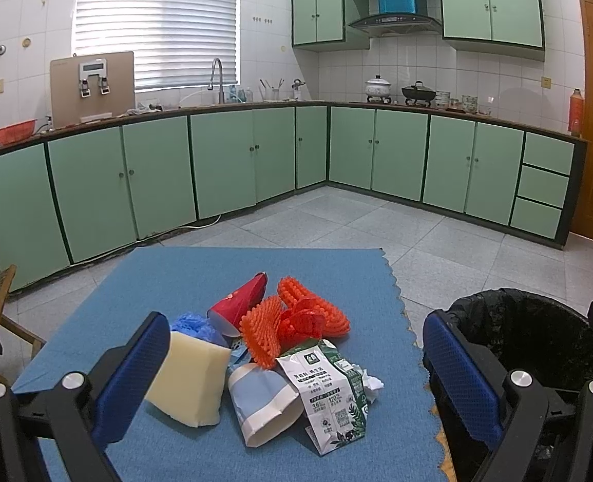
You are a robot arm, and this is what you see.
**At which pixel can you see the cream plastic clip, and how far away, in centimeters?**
cream plastic clip not visible

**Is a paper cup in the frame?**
yes

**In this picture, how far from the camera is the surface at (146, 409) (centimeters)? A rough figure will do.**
29 centimeters

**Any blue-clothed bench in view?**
yes

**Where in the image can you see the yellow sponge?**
(189, 384)

